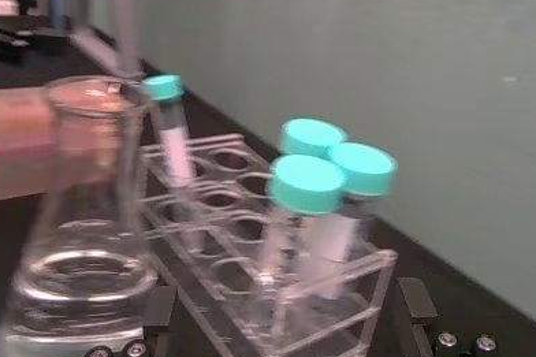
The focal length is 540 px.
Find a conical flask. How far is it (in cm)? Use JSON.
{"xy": [84, 279], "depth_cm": 23.9}
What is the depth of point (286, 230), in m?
0.254
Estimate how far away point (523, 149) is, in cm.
72.8
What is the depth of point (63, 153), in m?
0.224
